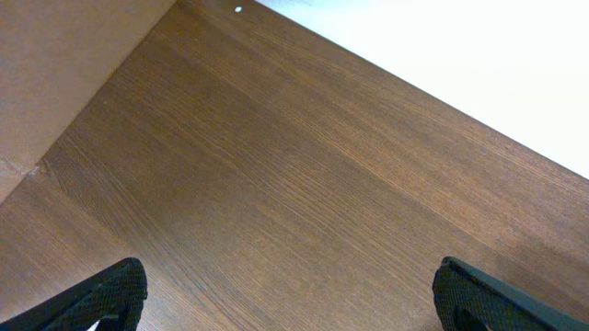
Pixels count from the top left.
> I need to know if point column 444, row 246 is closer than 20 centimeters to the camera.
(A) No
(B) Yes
A
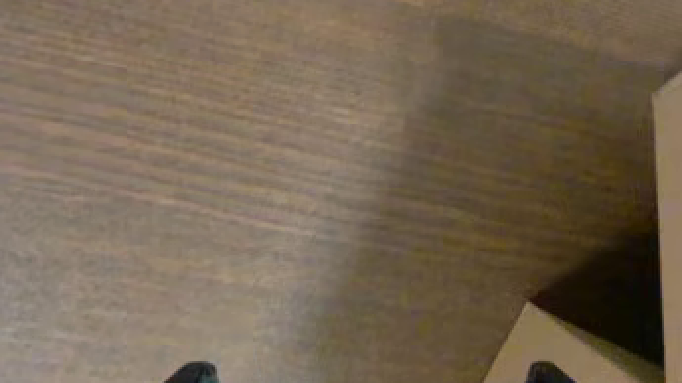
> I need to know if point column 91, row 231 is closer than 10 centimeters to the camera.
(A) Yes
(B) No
B
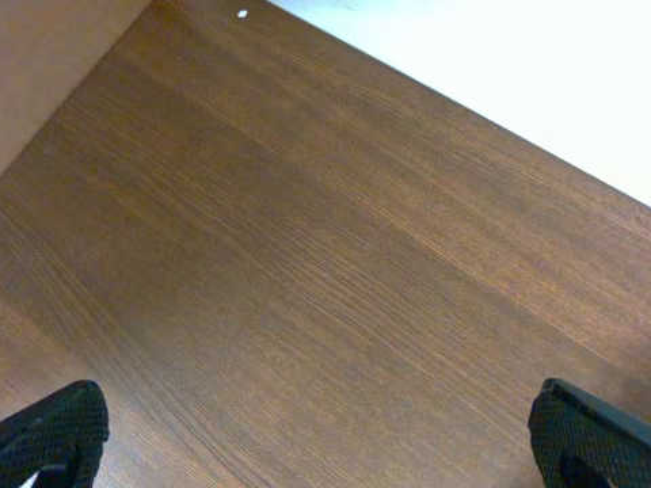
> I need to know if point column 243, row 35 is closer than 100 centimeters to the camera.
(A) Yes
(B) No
A
